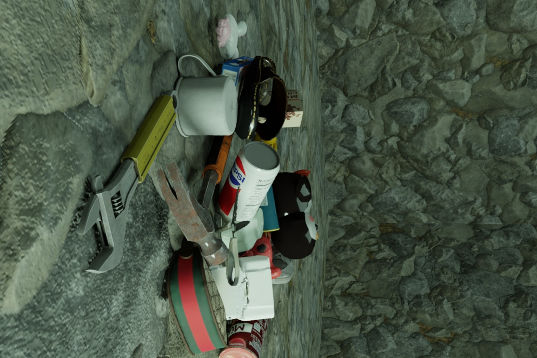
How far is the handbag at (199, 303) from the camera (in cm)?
68.2
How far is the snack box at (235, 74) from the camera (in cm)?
87.7
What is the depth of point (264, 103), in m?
0.78
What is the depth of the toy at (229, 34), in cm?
85.5
